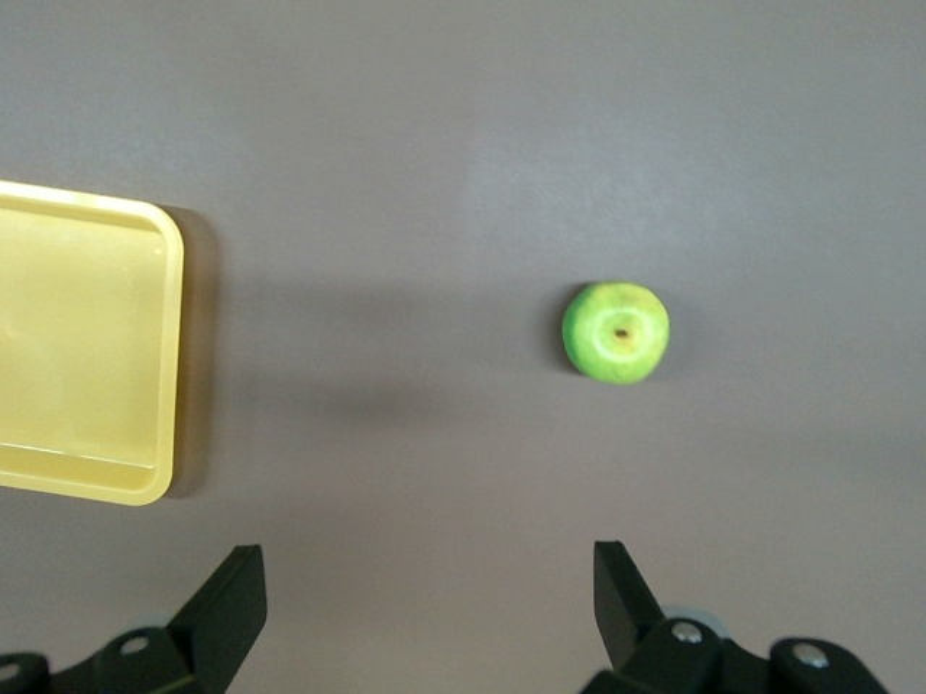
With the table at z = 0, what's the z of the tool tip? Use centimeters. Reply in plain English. I'd estimate 31.9 cm.
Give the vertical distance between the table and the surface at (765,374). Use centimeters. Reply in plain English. It's 0.0 cm up.
